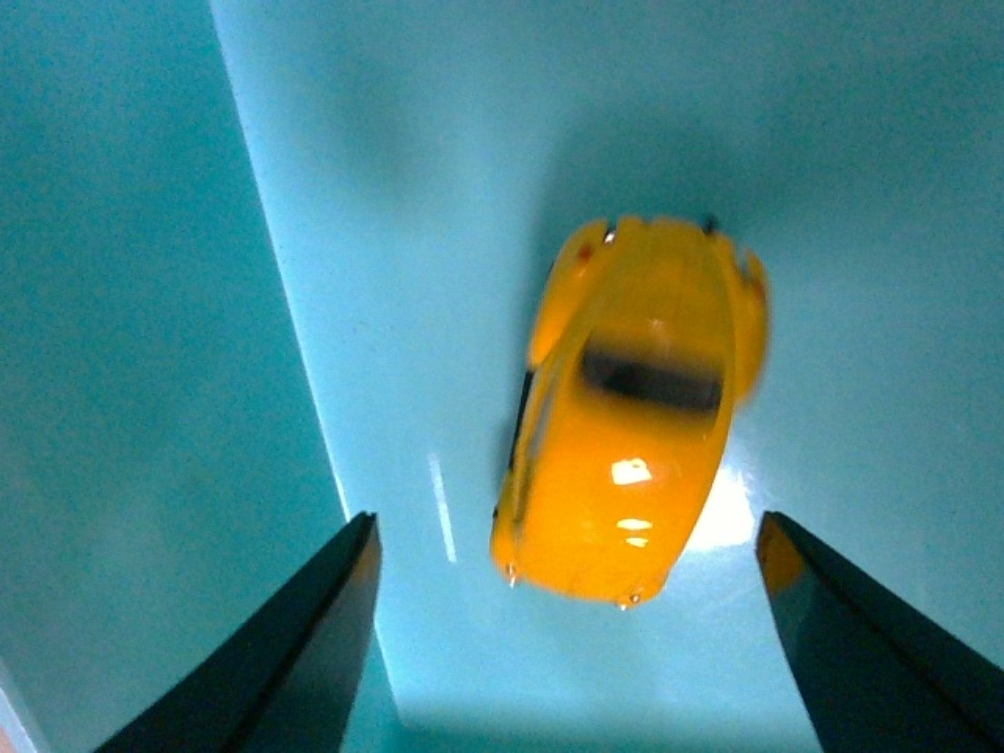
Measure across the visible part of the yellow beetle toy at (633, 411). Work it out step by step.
Physical size ≈ 4.0 cm
Edges: (524, 388), (728, 432)
Size in pixels = √((728 − 524)² + (432 − 388)²) = 209 px
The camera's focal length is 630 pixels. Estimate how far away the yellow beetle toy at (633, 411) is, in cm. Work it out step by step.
Distance from the camera = focal length × physical size / size in pixels = 630 × 4.0 / 209 = 12.1 cm
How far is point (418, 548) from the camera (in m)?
0.189
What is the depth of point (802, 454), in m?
0.158
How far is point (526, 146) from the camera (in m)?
0.143
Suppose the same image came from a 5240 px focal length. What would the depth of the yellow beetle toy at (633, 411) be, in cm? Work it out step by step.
Distance from the camera = focal length × physical size / size in pixels = 5240 × 4.0 / 209 = 100.3 cm
